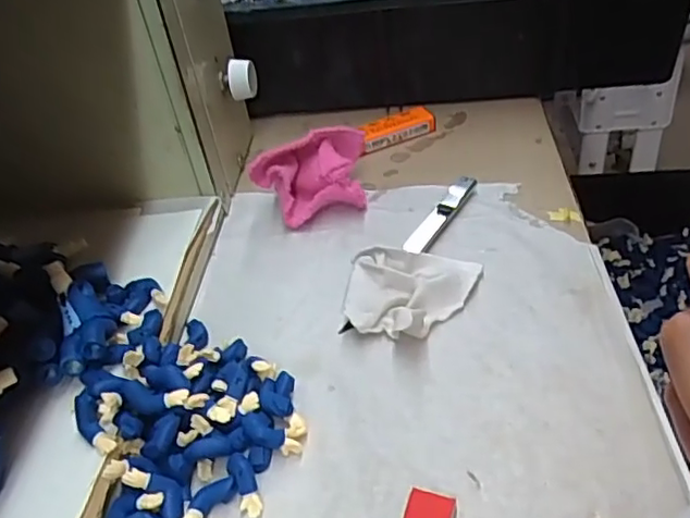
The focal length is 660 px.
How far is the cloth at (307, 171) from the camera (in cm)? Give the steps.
Edges: (252, 181), (359, 182)
True size ≈ 6.7 cm
Size in pixels = sqrt((359 - 252)^2 + (182 - 181)^2) = 107 px
Depth = focal length * true size / size in pixels = 660 * 6.7 / 107 = 41.3 cm
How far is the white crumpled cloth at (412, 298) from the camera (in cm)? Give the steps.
Edges: (345, 291), (472, 290)
True size ≈ 6.6 cm
Size in pixels = sqrt((472 - 345)^2 + (291 - 290)^2) = 127 px
Depth = focal length * true size / size in pixels = 660 * 6.6 / 127 = 34.3 cm
